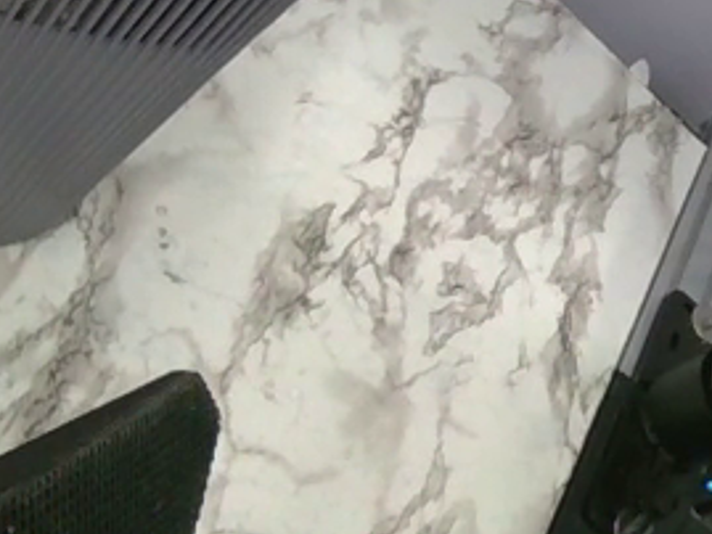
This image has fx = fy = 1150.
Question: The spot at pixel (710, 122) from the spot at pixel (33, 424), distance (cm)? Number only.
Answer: 59.0

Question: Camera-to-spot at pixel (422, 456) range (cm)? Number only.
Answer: 62.8

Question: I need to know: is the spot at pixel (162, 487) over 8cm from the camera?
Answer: yes

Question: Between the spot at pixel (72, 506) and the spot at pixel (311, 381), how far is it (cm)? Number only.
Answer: 49.7

